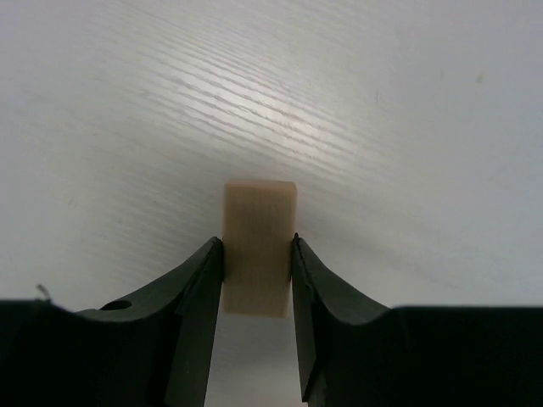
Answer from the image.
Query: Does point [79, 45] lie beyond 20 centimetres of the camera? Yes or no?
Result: No
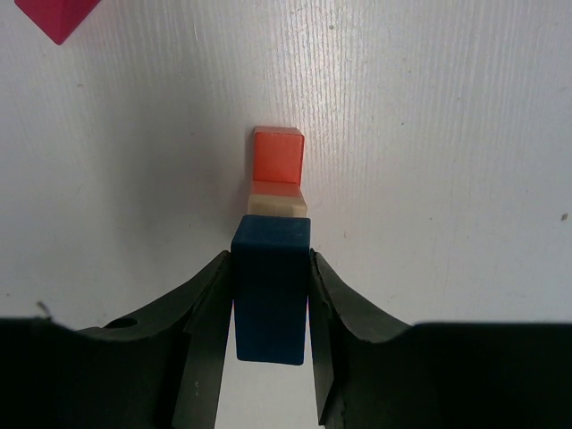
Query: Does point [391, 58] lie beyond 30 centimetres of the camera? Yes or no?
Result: No
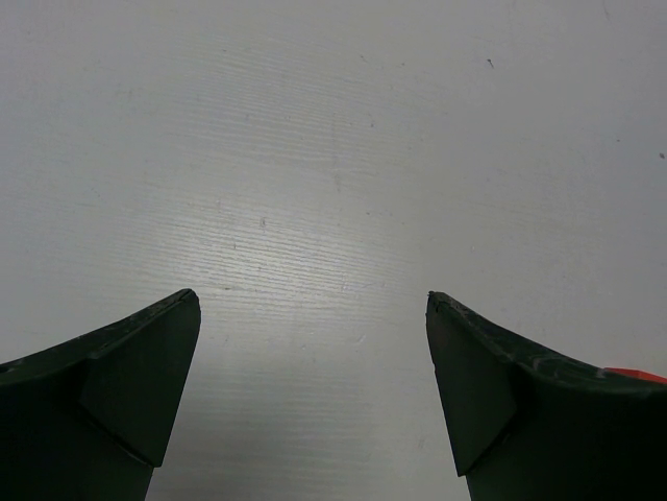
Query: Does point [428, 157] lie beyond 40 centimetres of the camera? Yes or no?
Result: No
